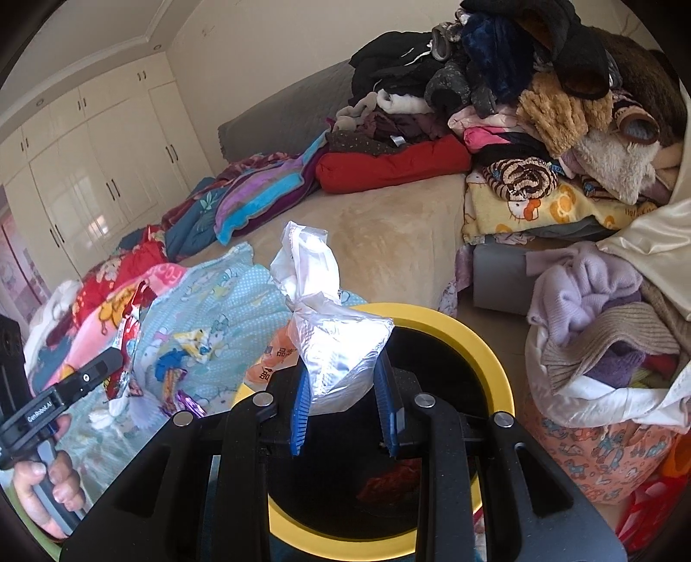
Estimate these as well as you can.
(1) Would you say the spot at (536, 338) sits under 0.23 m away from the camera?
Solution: no
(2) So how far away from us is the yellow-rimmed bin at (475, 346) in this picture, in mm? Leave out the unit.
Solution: 231
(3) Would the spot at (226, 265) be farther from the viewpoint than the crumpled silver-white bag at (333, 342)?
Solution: yes
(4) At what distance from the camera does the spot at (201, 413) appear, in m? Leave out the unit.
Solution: 0.279
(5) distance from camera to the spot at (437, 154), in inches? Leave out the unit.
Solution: 27.3
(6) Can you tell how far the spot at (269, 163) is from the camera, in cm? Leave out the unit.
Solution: 135.3
